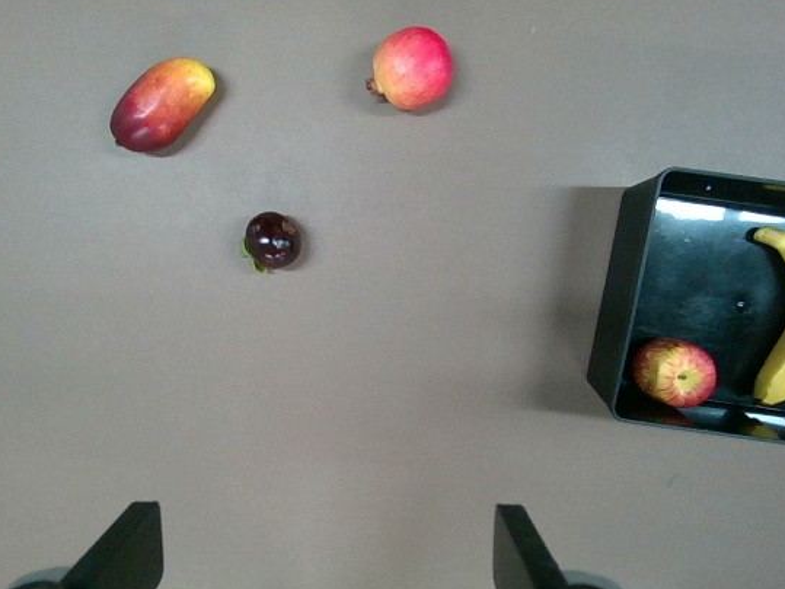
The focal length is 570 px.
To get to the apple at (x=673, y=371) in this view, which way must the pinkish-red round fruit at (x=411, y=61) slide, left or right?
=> right
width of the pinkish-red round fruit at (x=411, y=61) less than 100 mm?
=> yes
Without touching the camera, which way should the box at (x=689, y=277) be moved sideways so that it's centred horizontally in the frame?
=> left
